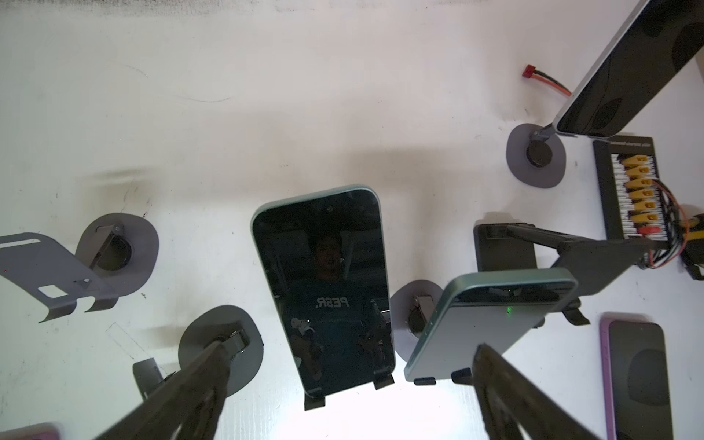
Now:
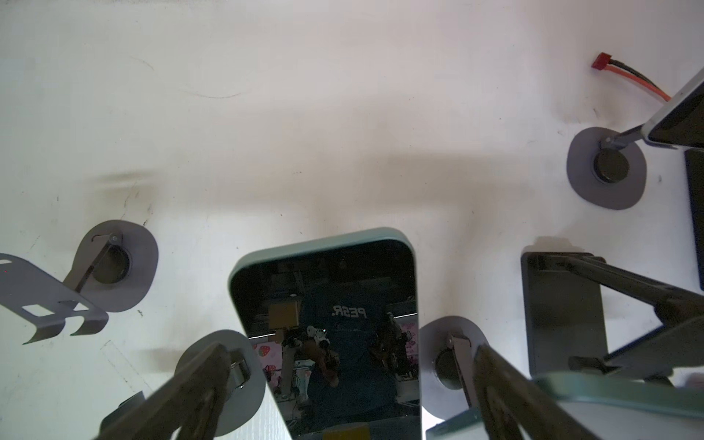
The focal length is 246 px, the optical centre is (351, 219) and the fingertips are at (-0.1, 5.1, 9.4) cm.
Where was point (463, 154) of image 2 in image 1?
[424, 147]
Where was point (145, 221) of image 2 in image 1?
[144, 213]
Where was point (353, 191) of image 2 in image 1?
[333, 181]
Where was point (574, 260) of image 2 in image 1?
[511, 226]
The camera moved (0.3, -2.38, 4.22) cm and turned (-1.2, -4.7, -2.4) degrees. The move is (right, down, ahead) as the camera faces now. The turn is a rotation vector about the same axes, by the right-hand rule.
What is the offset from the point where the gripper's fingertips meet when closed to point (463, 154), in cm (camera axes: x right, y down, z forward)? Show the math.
Same point in image 1: (424, 147)
Lens distortion: small
Corrected for the turn = (424, 147) rotated by (1.2, 4.7, 2.4) degrees = (450, 143)
Parallax in x = 450 - 463 = -13 px
Pixels from centre = 450 - 351 = 99 px
Depth = (focal length * move right - pixels from centre * move ahead) / parallax = (246 * 0.3 - 99 * 4.22) / (-13) = (73.8 - 417.78) / (-13) = -343.98 / (-13) = 26.5 cm
Right of the camera: about 12.1 cm
Down from the camera: about -6.5 cm
From the fingertips = (right, down, depth) - fingertips = (12.1, -6.5, 26.5) - (-0.1, 5.1, 9.4) = (12.2, -11.6, 17.1) cm
If I closed now, would that point be between the fingertips? no
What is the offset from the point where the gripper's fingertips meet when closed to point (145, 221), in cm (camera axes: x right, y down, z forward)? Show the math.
Same point in image 1: (144, 213)
Lens distortion: small
Corrected for the turn = (144, 213) rotated by (1.2, 4.7, 2.4) degrees = (177, 201)
Parallax in x = 177 - 145 = 32 px
Pixels from centre = 177 - 351 = -174 px
Depth = (focal length * move right - pixels from centre * move ahead) / parallax = (246 * 0.3 - (-174) * 4.22) / 32 = (73.8 - (-734.28)) / 32 = 808.08 / 32 = 25.3 cm
Right of the camera: about -21.4 cm
Down from the camera: about 0.2 cm
From the fingertips = (right, down, depth) - fingertips = (-21.4, 0.2, 25.3) - (-0.1, 5.1, 9.4) = (-21.3, -4.9, 15.9) cm
If I closed now, would that point be between the fingertips? no
